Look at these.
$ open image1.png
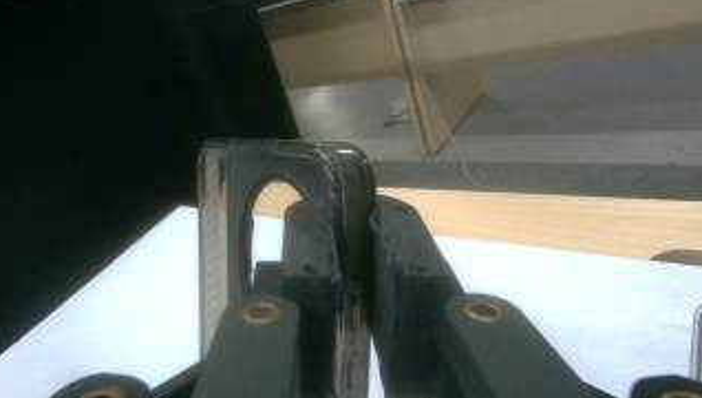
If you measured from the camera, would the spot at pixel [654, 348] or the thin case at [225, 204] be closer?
thin case at [225, 204]

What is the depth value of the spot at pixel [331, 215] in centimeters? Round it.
10

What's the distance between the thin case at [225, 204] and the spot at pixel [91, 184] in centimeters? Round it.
131

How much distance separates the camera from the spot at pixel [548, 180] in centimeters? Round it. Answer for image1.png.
157

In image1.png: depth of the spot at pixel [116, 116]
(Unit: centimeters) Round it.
131

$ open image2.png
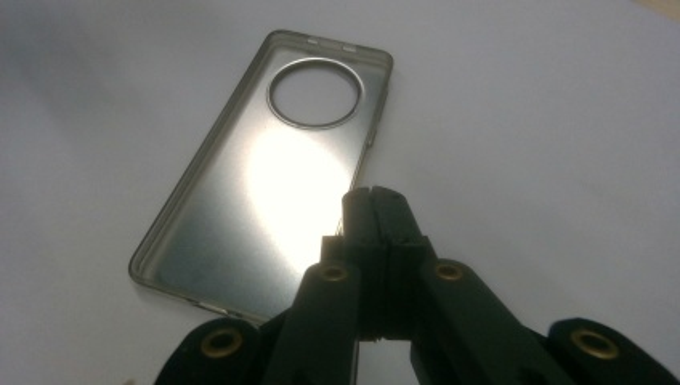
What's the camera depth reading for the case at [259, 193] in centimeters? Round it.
17

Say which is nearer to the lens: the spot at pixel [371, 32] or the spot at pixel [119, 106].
spot at pixel [119, 106]

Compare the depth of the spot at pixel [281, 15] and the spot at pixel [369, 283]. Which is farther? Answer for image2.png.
spot at pixel [281, 15]

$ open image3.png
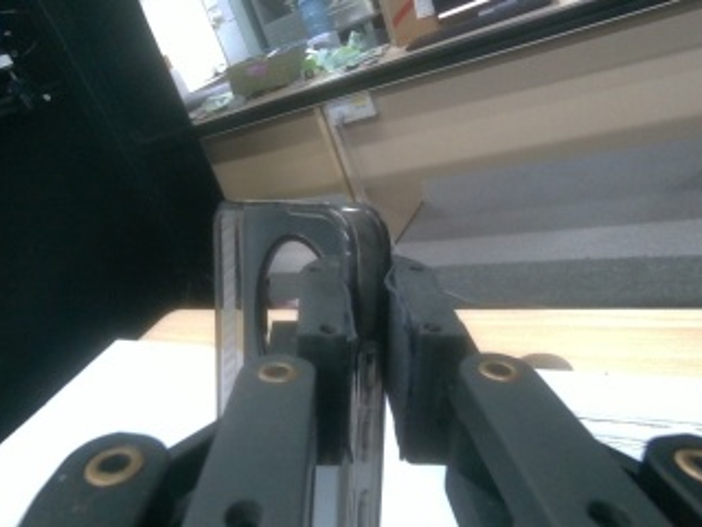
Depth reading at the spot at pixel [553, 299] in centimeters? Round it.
159

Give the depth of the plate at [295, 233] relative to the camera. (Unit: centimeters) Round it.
12

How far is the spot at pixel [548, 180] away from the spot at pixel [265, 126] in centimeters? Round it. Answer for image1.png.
90

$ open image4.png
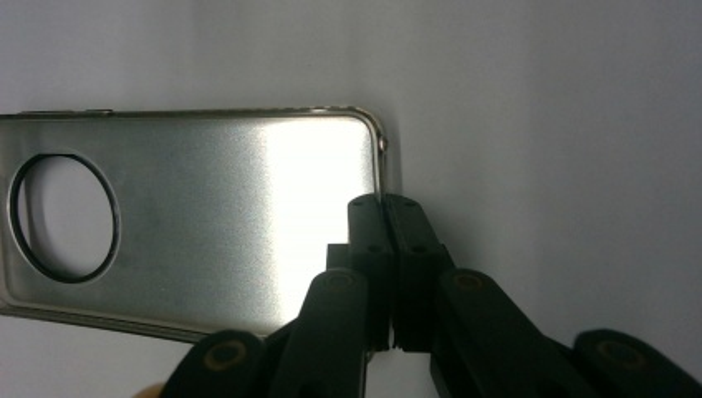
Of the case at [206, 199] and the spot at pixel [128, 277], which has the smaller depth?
case at [206, 199]

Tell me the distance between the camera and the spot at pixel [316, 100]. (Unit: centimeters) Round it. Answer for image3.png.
159

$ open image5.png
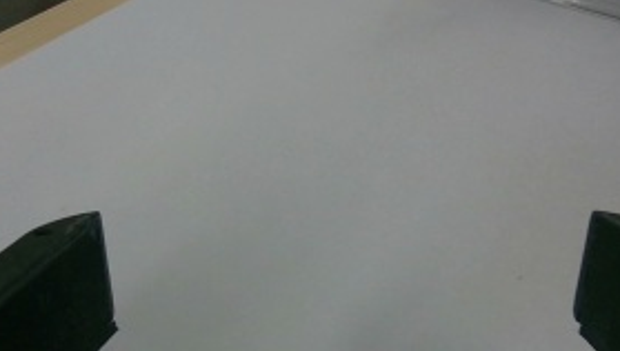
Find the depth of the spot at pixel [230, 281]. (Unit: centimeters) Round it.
21

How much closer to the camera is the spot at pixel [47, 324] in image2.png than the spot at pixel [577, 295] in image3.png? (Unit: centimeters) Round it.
142

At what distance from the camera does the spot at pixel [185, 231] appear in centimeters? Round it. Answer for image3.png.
153

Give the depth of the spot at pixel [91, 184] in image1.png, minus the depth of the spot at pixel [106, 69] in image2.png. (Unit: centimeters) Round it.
105

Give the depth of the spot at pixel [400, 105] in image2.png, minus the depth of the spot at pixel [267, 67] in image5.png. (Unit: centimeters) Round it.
-11

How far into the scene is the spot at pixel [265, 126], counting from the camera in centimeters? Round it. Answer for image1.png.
151

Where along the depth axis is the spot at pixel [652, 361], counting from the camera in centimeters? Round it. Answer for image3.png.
36

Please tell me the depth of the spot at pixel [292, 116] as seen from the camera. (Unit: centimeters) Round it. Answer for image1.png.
148

